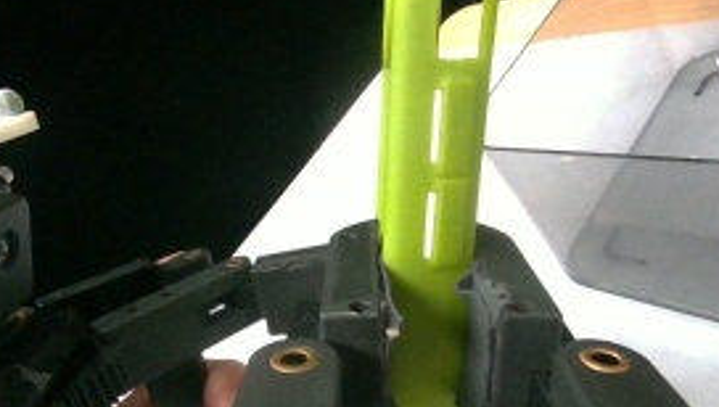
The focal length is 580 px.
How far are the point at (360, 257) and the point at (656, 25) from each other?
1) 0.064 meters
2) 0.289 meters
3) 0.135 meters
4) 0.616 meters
2
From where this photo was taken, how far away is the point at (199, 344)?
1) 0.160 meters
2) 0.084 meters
1
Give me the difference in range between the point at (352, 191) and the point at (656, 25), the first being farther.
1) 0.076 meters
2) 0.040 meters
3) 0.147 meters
3
